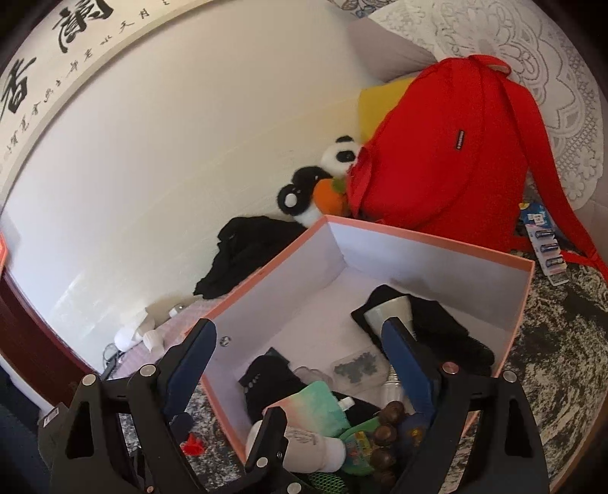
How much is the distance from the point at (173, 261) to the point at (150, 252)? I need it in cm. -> Around 8.1 cm.
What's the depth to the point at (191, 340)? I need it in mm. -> Around 85 mm.
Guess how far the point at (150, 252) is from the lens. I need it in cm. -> Around 61.1 cm.
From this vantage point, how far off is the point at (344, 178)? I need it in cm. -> Around 50.1 cm.
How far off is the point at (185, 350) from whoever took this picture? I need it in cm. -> Around 8.0 cm.
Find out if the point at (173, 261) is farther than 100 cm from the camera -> No.
